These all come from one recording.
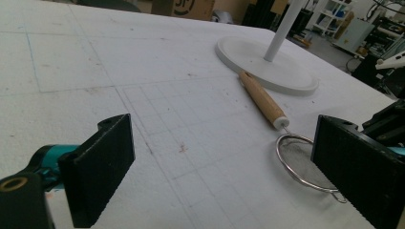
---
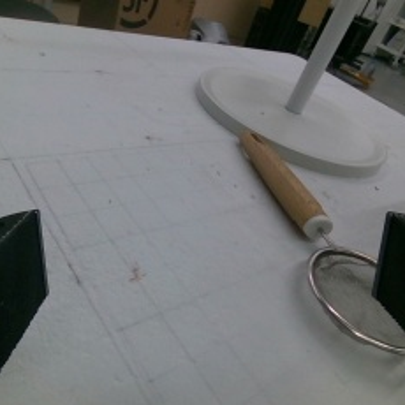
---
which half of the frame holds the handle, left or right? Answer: right
